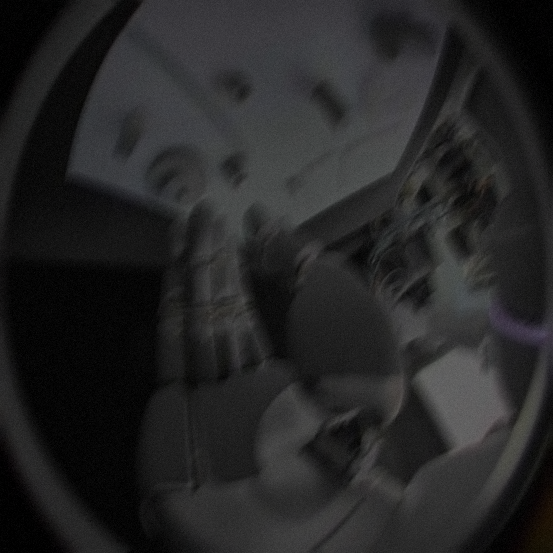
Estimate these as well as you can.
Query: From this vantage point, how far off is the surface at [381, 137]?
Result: 0.169 m.
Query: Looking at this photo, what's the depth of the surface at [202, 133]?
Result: 0.105 m.
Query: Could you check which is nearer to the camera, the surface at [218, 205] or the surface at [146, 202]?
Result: The surface at [146, 202].
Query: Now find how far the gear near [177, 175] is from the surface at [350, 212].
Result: 0.474 m.
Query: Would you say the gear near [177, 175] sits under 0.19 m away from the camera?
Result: Yes.
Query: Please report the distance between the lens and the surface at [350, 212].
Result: 0.442 m.
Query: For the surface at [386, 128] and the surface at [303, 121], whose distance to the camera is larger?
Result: The surface at [386, 128].
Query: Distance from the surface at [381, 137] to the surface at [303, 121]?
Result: 0.153 m.
